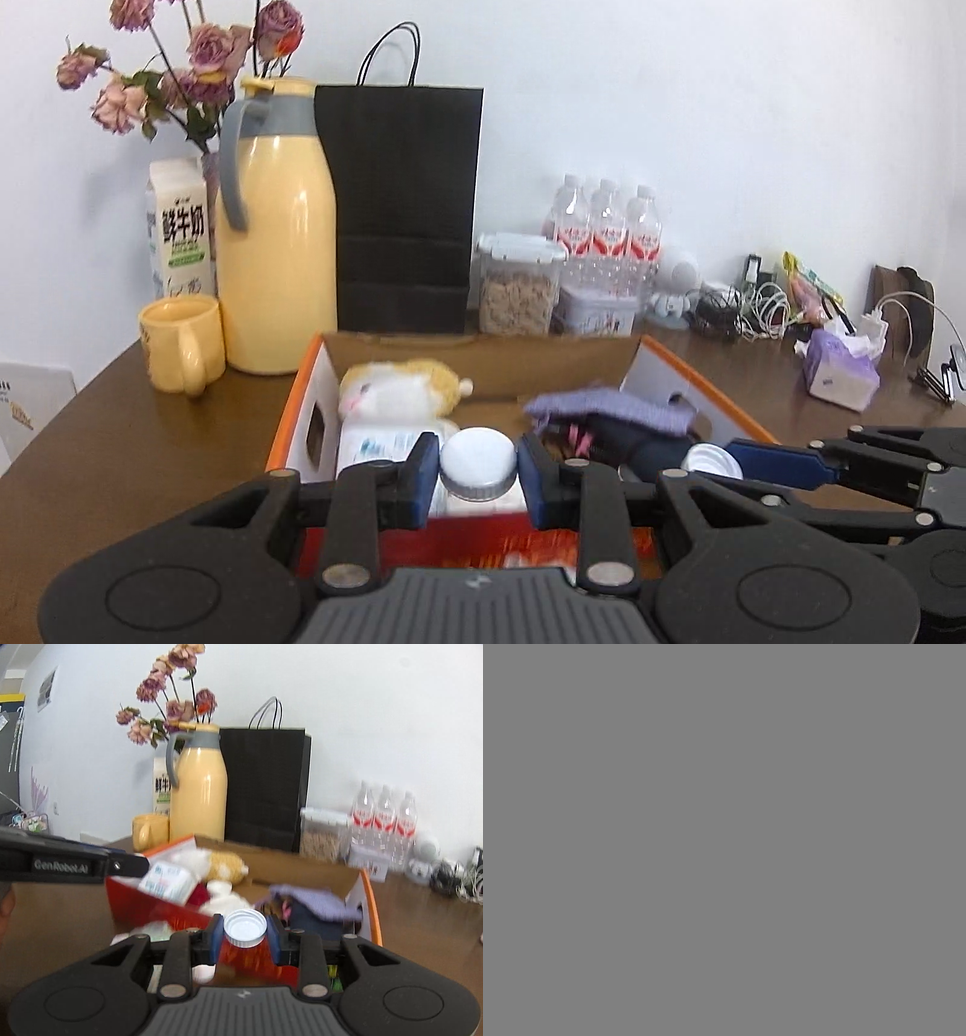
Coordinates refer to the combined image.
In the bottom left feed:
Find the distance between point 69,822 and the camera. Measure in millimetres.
1262 mm.
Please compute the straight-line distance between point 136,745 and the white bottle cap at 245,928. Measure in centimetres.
100.3 cm.
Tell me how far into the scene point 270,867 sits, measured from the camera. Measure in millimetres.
429 mm.
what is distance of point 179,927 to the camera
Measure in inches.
9.3 in.
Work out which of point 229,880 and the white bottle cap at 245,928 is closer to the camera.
The white bottle cap at 245,928.
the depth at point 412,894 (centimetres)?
43.9 cm.
